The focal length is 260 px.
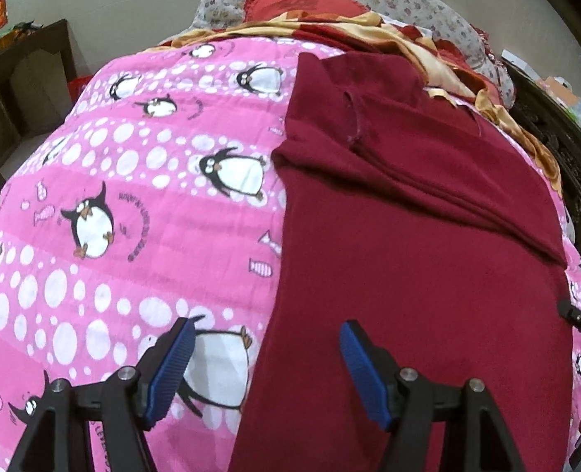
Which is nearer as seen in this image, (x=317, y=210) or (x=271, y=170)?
(x=317, y=210)

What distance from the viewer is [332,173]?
0.585 feet

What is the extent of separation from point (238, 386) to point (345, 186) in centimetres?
14.7

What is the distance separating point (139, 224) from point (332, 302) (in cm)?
12.7

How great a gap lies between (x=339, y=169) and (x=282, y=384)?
143 mm

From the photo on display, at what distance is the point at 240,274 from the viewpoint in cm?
13.9

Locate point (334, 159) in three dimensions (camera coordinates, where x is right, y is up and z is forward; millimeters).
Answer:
(32, 56, 178)

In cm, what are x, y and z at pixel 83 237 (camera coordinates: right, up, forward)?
(-13.2, 0.2, 12.3)

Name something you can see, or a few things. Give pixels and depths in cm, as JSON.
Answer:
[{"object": "pink penguin quilt", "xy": [119, 222], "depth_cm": 13.7}, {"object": "dark red garment", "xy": [413, 288], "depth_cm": 14.6}]

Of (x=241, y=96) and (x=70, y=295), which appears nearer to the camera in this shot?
(x=70, y=295)

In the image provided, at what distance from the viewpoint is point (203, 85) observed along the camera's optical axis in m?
0.234

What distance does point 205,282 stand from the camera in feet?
0.432

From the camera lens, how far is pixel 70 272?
0.110 meters

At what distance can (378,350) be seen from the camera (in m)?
0.088

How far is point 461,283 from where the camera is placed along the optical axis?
0.156 meters

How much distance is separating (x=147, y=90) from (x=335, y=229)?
25.7 centimetres

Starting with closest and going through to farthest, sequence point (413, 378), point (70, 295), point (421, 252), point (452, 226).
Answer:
1. point (413, 378)
2. point (70, 295)
3. point (421, 252)
4. point (452, 226)

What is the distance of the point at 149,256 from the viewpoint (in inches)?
5.17
